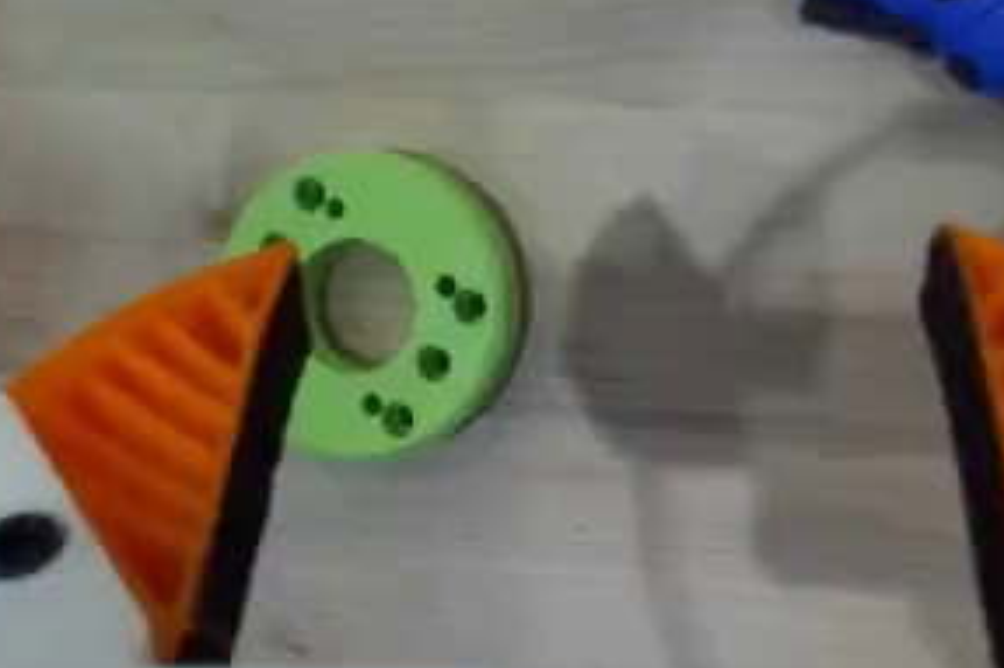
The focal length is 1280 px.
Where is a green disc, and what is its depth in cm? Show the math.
Pixel: (383, 201)
Edges: (342, 156), (434, 443)
Size in pixels = sqrt((434 - 342)**2 + (443 - 156)**2) = 301 px
Actual size ~ 8.5 cm
Distance from the camera = focal length * actual size / size in pixels = 1280 * 8.5 / 301 = 36.1 cm
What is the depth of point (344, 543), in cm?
38.3
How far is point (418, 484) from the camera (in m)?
0.378
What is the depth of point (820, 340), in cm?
35.1
